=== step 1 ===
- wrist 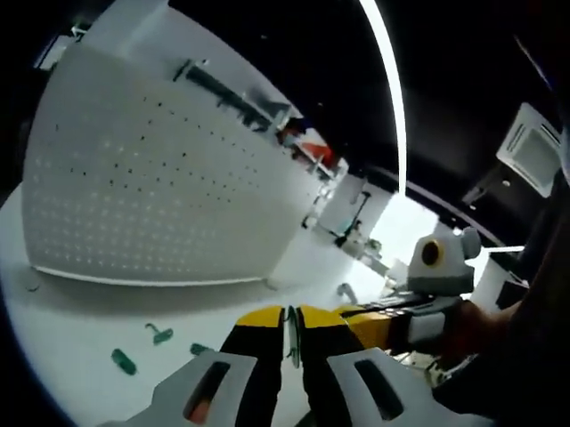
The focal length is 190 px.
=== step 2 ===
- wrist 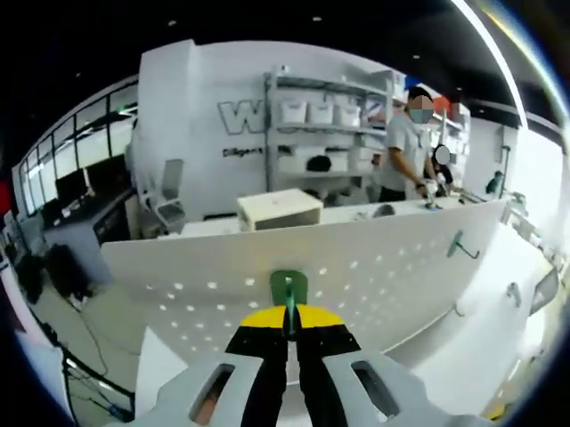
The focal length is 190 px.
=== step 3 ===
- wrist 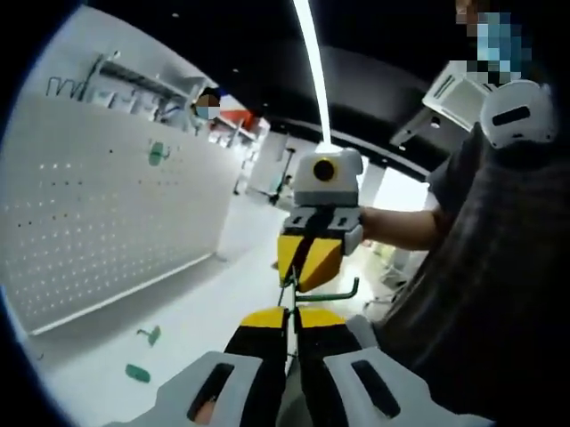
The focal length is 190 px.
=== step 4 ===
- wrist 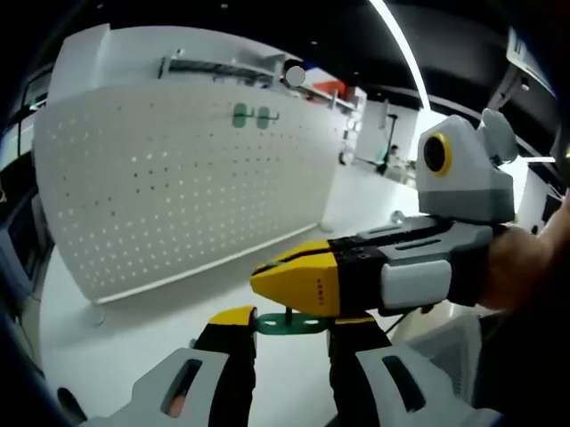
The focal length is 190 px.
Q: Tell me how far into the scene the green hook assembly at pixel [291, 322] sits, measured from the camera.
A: 3.7 inches
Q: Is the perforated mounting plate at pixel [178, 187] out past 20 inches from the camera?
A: No
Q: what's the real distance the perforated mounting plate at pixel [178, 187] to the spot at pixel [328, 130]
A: 15.5 inches
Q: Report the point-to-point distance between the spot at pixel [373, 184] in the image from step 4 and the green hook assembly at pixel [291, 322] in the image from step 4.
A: 57.0 inches
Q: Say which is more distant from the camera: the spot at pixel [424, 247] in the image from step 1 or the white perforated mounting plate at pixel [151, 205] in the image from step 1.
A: The white perforated mounting plate at pixel [151, 205] in the image from step 1
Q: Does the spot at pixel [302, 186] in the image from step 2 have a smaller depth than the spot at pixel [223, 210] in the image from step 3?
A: No
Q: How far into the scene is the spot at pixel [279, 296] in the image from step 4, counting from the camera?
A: 3.4 inches
